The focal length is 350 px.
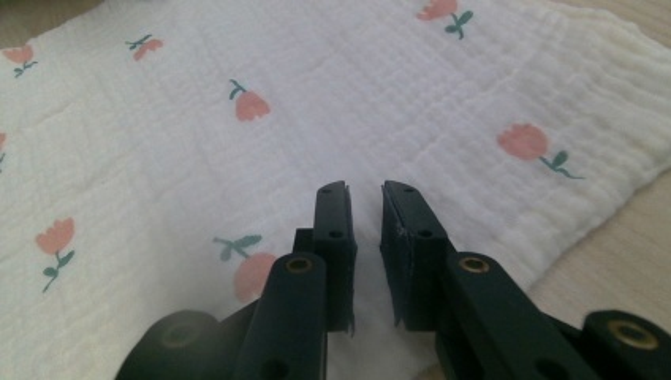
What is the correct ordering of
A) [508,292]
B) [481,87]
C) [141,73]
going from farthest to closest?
[141,73] > [481,87] > [508,292]

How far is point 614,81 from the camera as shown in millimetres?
129

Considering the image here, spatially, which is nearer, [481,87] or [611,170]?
[611,170]

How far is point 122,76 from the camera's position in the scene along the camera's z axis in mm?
211

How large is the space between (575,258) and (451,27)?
0.128m

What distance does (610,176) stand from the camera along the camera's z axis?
12.1cm

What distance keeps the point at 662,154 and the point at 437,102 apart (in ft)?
0.275

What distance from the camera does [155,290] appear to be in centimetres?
13.3

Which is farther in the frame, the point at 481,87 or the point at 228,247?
the point at 481,87

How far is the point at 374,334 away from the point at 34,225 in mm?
174

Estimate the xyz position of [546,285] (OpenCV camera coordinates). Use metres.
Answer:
(0.061, 0.028, 0.098)

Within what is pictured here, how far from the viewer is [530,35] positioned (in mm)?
162

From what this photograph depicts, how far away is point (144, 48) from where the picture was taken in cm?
21.9

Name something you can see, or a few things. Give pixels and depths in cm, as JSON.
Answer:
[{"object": "cloth", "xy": [356, 87], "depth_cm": 17.7}]

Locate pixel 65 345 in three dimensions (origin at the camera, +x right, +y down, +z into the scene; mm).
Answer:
(-96, 56, 122)

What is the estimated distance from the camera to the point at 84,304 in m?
0.134

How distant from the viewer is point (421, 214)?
85mm

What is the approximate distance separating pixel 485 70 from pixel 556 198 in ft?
0.269
